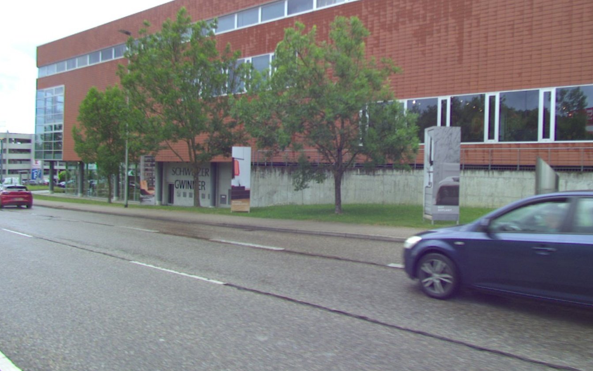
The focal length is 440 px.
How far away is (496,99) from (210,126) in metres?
15.3

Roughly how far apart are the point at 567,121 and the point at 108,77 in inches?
1659

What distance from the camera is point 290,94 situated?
55.4 ft

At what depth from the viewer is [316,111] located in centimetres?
1487

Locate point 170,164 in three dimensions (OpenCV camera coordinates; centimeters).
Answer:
(-1182, -190, 4171)

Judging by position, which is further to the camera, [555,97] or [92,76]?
[92,76]

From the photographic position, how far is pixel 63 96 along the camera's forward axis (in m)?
50.6

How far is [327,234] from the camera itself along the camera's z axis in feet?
44.1

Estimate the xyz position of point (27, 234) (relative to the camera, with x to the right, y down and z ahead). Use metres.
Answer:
(-8.28, 1.46, 13.92)

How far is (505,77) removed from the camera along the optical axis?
21.5 metres

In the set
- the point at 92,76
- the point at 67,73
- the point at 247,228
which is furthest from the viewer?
the point at 67,73

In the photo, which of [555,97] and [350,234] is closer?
[350,234]

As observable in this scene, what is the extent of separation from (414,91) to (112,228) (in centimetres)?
1710

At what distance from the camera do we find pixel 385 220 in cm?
1566

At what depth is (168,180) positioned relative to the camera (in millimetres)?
42014

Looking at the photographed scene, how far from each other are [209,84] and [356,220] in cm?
1249

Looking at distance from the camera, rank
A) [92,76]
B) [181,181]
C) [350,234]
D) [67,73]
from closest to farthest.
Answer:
[350,234], [181,181], [92,76], [67,73]

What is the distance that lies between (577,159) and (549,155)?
1.17m

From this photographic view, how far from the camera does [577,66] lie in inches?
772

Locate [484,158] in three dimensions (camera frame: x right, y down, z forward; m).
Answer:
(9.65, -1.34, 22.22)

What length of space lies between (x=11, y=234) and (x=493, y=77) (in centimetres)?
2139

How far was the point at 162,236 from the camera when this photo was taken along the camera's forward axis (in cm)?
1330

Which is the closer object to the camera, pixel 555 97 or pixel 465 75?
pixel 555 97
